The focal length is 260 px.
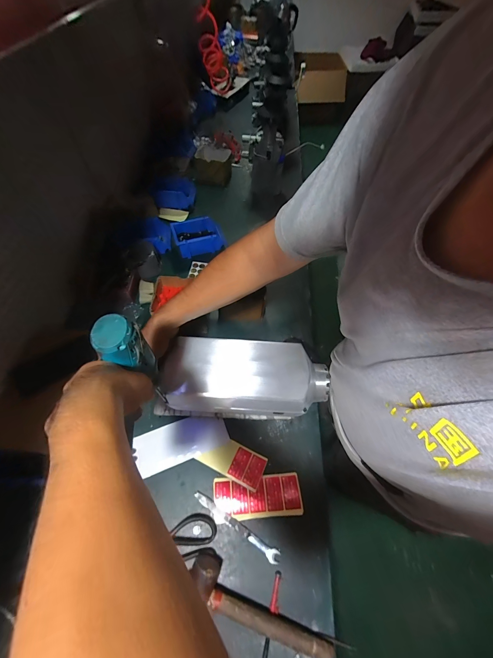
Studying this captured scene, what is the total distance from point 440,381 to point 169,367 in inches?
18.04

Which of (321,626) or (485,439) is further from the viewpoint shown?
(321,626)

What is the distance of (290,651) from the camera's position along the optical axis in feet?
1.53

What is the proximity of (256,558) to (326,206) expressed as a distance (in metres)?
0.65

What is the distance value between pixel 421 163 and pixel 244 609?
0.69m

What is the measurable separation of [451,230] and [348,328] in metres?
0.14

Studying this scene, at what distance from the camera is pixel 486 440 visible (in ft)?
0.51

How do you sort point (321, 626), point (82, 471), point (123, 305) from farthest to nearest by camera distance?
point (123, 305), point (321, 626), point (82, 471)

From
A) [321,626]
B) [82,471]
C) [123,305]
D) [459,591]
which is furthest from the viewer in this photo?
[459,591]

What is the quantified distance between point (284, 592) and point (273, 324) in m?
0.62

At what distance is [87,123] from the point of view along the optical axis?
88.8 centimetres

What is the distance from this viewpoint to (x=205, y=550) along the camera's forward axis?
0.54 metres

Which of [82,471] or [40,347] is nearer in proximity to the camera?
[82,471]

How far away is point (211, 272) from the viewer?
43.5 cm

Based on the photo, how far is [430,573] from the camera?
1036mm

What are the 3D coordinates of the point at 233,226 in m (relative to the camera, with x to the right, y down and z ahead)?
(-0.068, -0.522, 1.352)

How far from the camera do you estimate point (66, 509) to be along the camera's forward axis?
13.6cm

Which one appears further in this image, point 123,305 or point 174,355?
point 123,305

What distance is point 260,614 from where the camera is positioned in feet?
1.53

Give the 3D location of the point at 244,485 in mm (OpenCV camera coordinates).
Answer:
(-5, 349, 590)

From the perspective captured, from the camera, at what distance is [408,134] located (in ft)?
0.65

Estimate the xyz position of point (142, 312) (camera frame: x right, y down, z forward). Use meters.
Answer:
(-0.330, -0.052, 0.842)

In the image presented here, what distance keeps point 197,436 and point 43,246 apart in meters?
0.64
